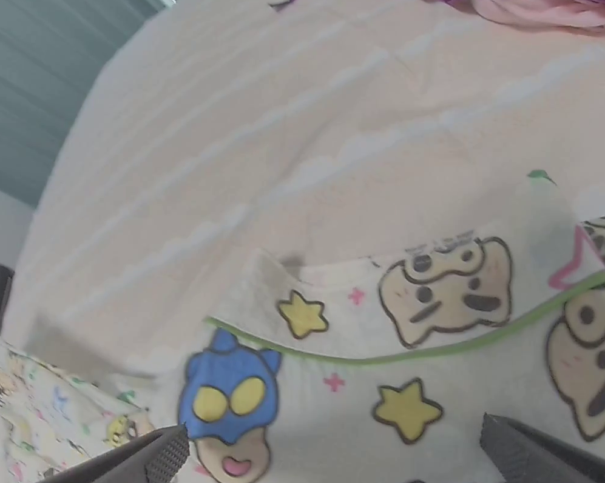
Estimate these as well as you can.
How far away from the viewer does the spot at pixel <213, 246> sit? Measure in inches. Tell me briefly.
Looks like 7.5 in.
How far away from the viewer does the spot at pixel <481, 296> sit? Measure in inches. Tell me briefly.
Looks like 3.7 in.
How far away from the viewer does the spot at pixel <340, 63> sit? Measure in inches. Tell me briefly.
Looks like 8.3 in.
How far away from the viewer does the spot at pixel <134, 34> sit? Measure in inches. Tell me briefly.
Looks like 48.2 in.
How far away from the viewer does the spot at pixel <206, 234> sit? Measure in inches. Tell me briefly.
Looks like 7.9 in.
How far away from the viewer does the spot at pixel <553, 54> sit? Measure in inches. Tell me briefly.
Looks like 4.9 in.
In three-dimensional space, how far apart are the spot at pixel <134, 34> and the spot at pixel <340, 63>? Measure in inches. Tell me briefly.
~60.4 in
